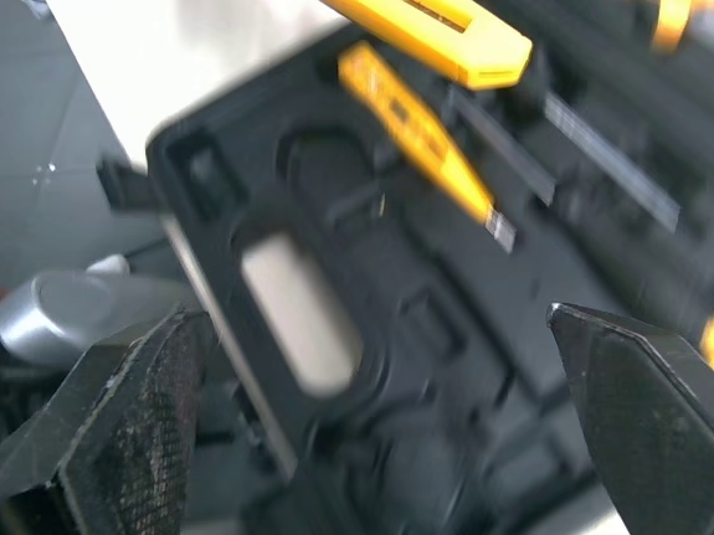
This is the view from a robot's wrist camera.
depth of the point at 58,364 relative to the point at 457,320, how much more
Measure in inches. Answer: 7.1
Work out whether the point at 527,255 or the point at 433,133 is the more distant one. Answer: point at 433,133
Find which of the point at 297,196 and the point at 606,199 lies farther from the camera. Answer: point at 297,196
Report the depth value at the point at 239,37. Measure in inches. Answer: 11.5
